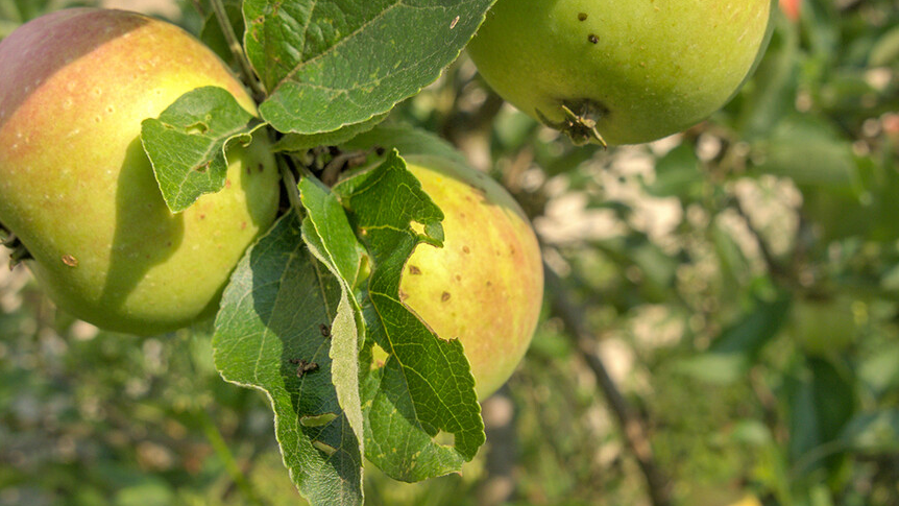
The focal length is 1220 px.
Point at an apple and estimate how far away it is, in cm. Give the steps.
Pixel: (105, 168)
Endpoints: (27, 24), (196, 318)
Apparent size = sqrt((196 - 27)**2 + (318 - 24)**2) = 339 px
Physical size ~ 7.0 cm
Depth = focal length * physical size / apparent size = 1220 * 7.0 / 339 = 25.2 cm
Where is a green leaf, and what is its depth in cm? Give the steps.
Pixel: (408, 344)
Endpoints: (380, 163), (430, 476)
Apparent size = sqrt((430 - 380)**2 + (476 - 163)**2) = 317 px
Physical size ~ 6.4 cm
Depth = focal length * physical size / apparent size = 1220 * 6.4 / 317 = 24.6 cm
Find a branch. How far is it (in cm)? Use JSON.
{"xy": [610, 392], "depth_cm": 50.7}
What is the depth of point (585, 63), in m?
0.252
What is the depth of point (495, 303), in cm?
26.4
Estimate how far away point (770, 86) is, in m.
0.446
